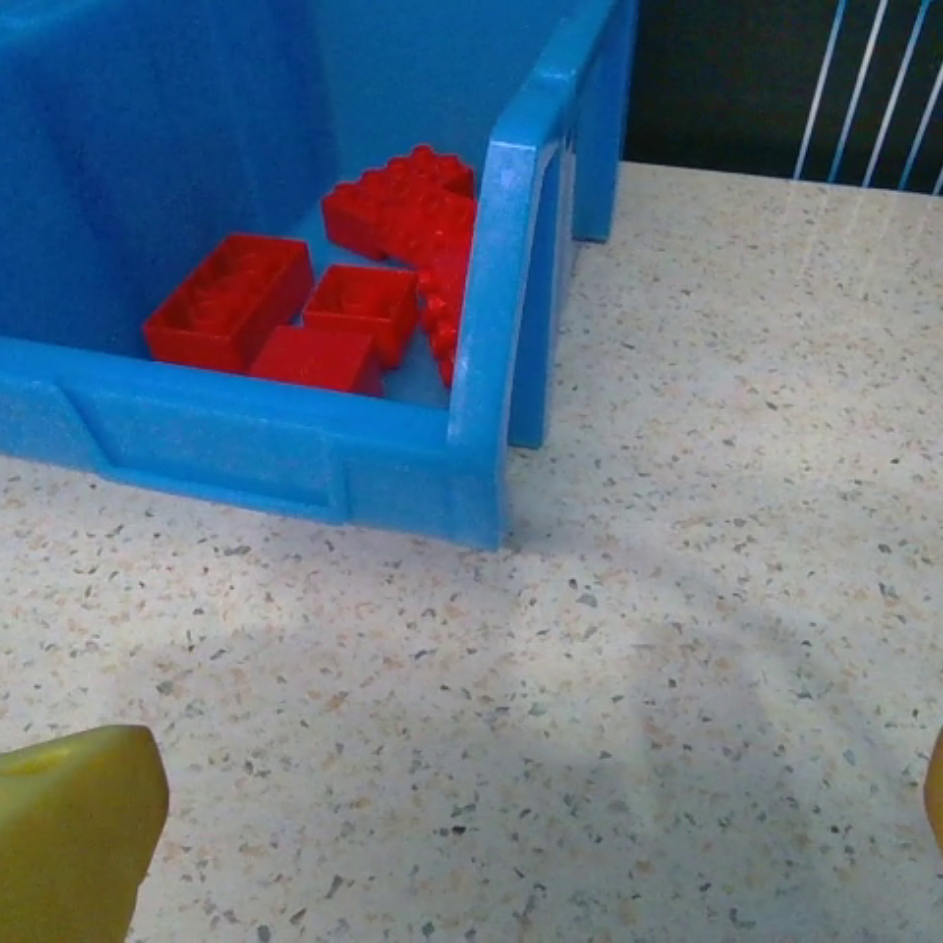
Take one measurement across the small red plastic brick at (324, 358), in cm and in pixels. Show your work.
Actual span ≈ 3.3 cm
Edges: (265, 349), (377, 366)
Apparent span = √((377 - 265)² + (366 - 349)²) = 113 px
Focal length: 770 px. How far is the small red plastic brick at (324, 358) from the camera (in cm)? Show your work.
Distance from the camera = focal length · actual span / apparent span = 770 · 3.3 / 113 = 22.5 cm
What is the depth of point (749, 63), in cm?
38.5
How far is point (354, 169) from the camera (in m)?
0.36
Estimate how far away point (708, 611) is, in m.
0.21
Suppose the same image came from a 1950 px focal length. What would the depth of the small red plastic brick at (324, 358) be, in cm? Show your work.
Distance from the camera = focal length · actual span / apparent span = 1950 · 3.3 / 113 = 56.9 cm
